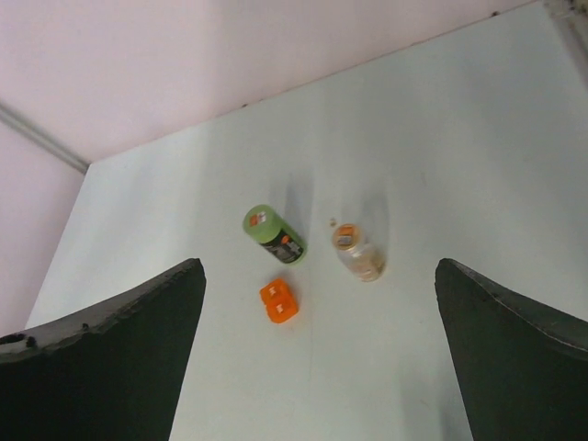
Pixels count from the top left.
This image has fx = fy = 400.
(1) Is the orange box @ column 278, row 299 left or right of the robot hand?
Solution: left
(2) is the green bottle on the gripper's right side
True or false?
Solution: false
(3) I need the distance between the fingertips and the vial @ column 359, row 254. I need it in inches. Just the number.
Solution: 13.5
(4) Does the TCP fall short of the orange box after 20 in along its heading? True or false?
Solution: false
